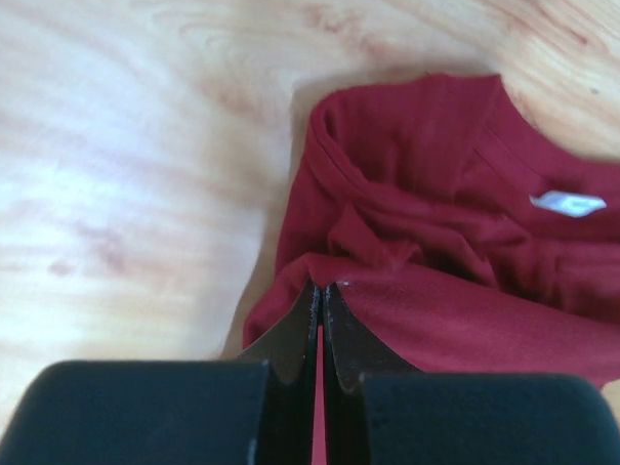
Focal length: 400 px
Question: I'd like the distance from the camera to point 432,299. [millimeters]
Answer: About 182 millimeters from the camera.

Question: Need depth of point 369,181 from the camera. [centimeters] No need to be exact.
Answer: Approximately 16 centimeters.

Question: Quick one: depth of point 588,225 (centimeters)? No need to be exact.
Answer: I'd estimate 20 centimeters.

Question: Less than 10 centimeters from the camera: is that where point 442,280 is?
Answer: Nope.

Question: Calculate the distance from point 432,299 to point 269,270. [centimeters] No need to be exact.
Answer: That's roughly 8 centimeters.

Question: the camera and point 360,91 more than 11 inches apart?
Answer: Nope.

